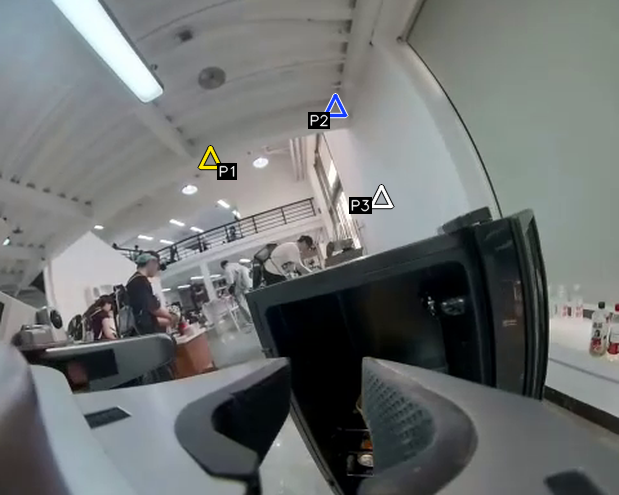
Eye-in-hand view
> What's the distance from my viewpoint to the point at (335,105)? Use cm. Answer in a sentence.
The distance between the lens and the point at (335,105) is 243 centimetres.
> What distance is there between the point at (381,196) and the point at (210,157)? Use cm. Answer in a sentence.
The distance of the point at (381,196) from the point at (210,157) is about 223 centimetres.
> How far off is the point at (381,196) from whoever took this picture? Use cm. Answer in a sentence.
As far as I can tell, the point at (381,196) is 229 centimetres from the camera.
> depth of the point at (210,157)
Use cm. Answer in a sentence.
The point at (210,157) lies at roughly 231 centimetres from the camera.
